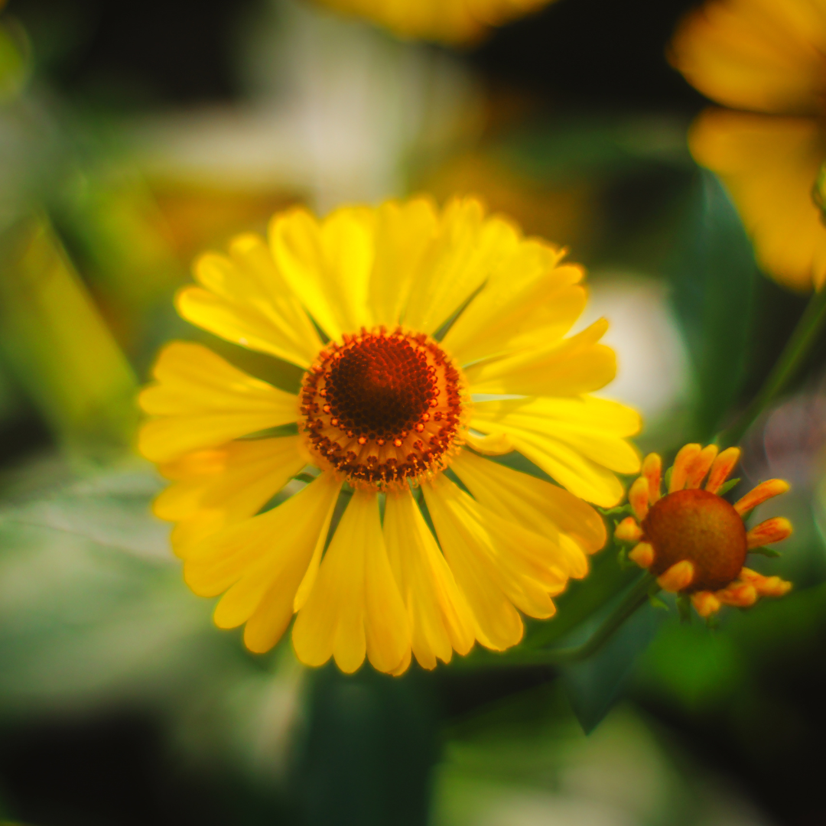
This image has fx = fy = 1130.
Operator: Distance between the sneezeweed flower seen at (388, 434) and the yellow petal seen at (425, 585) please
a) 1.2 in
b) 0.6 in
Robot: b) 0.6 in
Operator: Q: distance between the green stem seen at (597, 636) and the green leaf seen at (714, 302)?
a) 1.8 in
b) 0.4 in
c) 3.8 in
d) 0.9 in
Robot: a) 1.8 in
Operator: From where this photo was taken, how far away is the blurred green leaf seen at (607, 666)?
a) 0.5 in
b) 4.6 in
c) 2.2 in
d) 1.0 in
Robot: b) 4.6 in
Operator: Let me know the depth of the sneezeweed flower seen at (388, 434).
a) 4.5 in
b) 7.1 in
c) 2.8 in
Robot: a) 4.5 in
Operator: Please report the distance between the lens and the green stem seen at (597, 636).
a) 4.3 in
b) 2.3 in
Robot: a) 4.3 in
